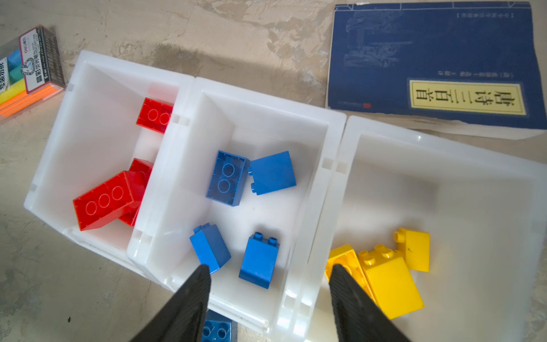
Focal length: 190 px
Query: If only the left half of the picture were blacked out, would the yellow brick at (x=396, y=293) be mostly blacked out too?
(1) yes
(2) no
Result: (2)
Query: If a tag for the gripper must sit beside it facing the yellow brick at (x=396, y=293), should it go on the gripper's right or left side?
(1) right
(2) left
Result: (1)
